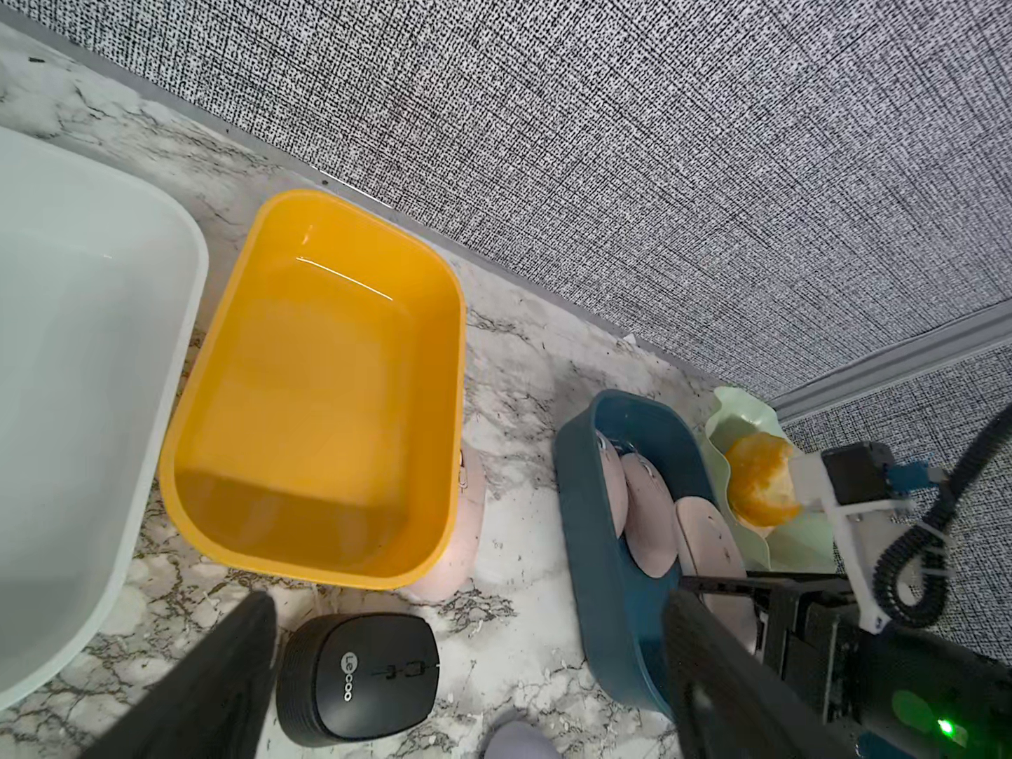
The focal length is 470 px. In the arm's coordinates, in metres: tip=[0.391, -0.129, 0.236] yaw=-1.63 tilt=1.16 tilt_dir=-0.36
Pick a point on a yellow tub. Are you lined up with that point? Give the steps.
Yellow tub: pixel (312, 439)
Where the gripper would land if lowered vertically: (224, 660)
Offset right in the image ≈ 0.025 m
Offset up in the image ≈ 0.121 m
Image right, in the arm's axes = (cos(yaw), sin(yaw)) = (cos(-1.63), sin(-1.63)) = (-0.059, -0.998)
Image up, in the arm's axes = (-sin(yaw), cos(yaw)) = (0.998, -0.059)
Move = offset right · image right + offset up · image up = 0.025 · (-0.059, -0.998) + 0.121 · (0.998, -0.059) = (0.119, -0.032) m
Goal = tip + move = (0.391, -0.129) + (0.119, -0.032) = (0.510, -0.161) m
Distance to move = √(0.119² + (-0.032)²) = 0.123 m
Lined up (within 0.02 m)? 0.123 ≥ 0.02, so no
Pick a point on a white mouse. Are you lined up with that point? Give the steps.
White mouse: pixel (653, 526)
Where the gripper would land if lowered vertically: (224, 660)
Offset right in the image ≈ 0.316 m
Offset up in the image ≈ 0.099 m
Image right, in the arm's axes = (cos(yaw), sin(yaw)) = (cos(-1.63), sin(-1.63)) = (-0.059, -0.998)
Image up, in the arm's axes = (-sin(yaw), cos(yaw)) = (0.998, -0.059)
Move = offset right · image right + offset up · image up = 0.316 · (-0.059, -0.998) + 0.099 · (0.998, -0.059) = (0.080, -0.321) m
Goal = tip + move = (0.391, -0.129) + (0.080, -0.321) = (0.471, -0.450) m
Distance to move = √(0.080² + (-0.321)²) = 0.331 m
Lined up (within 0.02 m)? 0.331 ≥ 0.02, so no
